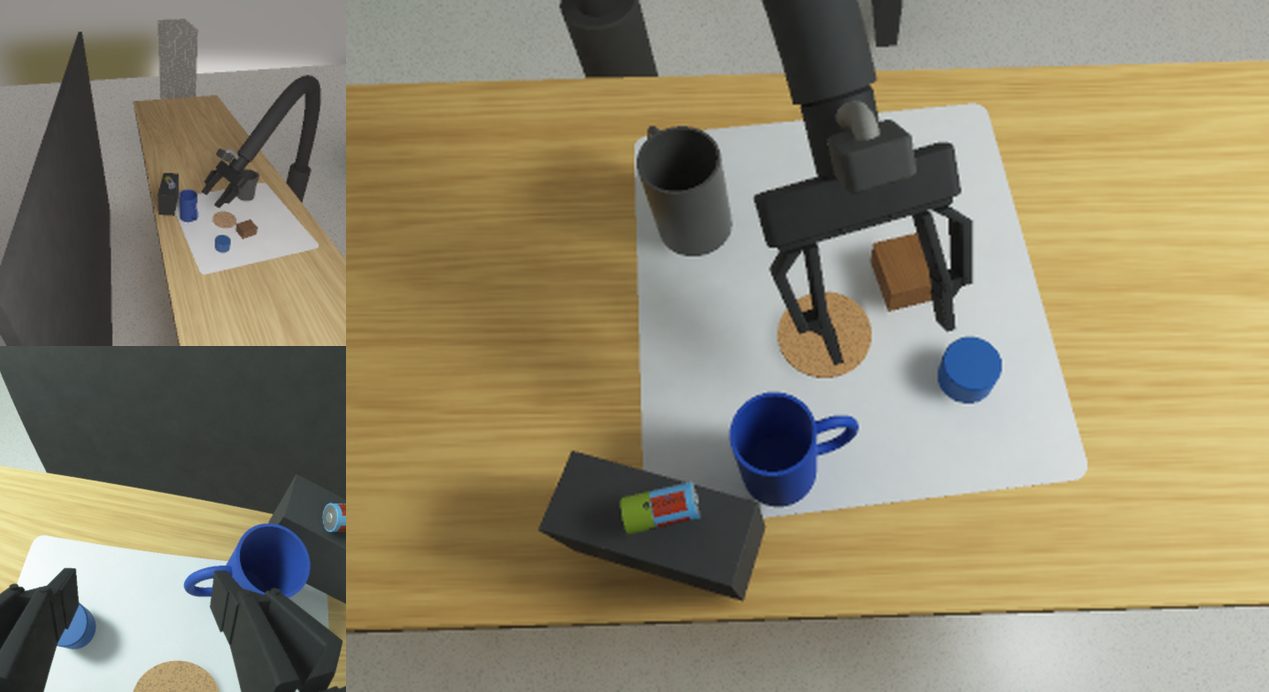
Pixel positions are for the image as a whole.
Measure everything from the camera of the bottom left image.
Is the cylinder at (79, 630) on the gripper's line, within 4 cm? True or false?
false
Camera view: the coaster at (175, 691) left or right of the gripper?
right
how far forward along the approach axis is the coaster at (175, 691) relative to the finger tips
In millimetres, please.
48 mm
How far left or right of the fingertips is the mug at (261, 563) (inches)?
4.8 in to the right
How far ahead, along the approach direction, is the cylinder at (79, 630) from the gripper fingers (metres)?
0.072 m
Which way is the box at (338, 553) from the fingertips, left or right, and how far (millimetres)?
185 mm to the right
